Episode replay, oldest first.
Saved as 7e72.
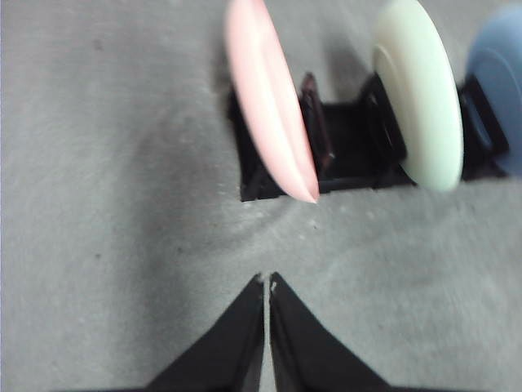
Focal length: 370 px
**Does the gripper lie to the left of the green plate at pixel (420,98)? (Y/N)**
Y.

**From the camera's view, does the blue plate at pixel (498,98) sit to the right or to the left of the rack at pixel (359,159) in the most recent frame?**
Right.

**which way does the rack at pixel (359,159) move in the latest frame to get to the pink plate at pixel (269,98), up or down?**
Up.

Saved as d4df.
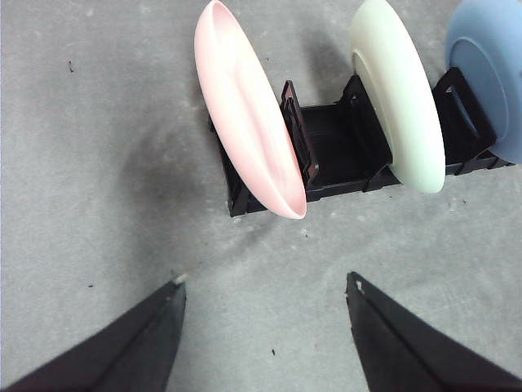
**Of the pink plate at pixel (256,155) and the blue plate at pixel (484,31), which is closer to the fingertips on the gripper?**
The pink plate.

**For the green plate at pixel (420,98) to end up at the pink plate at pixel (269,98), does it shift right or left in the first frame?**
Left.

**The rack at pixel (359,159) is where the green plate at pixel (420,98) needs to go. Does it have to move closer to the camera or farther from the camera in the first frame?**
Farther.

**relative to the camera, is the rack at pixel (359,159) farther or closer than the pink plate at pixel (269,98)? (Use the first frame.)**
Farther.

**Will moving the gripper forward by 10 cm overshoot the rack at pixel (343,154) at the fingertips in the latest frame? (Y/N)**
N.

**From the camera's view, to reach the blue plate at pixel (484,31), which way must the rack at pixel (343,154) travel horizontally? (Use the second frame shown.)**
Right.

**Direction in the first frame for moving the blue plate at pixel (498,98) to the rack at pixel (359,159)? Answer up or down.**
Down.

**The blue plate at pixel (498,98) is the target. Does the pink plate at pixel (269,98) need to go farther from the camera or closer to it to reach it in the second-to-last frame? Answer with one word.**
Farther.

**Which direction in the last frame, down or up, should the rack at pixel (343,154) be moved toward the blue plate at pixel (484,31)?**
Up.

